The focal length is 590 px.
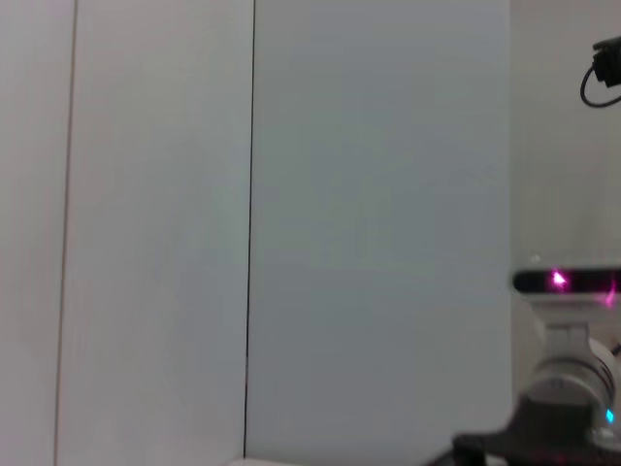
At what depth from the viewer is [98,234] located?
0.576m

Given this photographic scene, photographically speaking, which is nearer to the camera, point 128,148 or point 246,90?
point 128,148

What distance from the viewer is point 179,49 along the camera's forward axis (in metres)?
0.726

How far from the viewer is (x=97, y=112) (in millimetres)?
578

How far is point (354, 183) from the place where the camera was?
33.93 inches

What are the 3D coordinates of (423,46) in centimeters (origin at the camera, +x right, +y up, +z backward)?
(17.0, 27.0, -84.7)

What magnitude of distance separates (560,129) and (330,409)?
1033 mm

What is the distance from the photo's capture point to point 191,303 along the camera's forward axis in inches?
29.09

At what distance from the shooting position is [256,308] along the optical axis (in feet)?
2.928

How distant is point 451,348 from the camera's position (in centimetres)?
80.3

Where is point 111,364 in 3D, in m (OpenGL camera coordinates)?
(-0.192, -0.128, -0.591)

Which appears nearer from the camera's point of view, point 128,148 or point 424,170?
point 128,148

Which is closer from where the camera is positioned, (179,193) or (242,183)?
(179,193)

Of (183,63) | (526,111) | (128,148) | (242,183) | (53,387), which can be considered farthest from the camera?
(526,111)

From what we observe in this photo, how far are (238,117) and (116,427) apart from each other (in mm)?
469

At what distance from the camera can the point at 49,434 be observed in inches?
20.20

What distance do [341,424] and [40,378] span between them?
18.13 inches

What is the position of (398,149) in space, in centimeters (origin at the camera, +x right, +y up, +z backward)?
(13.5, 12.4, -84.5)

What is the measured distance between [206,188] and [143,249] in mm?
162

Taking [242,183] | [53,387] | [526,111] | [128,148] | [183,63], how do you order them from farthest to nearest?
[526,111] → [242,183] → [183,63] → [128,148] → [53,387]

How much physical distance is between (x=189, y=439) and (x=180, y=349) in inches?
4.49

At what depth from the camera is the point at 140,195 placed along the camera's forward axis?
0.642 metres

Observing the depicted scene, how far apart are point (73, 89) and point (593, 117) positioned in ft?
4.403
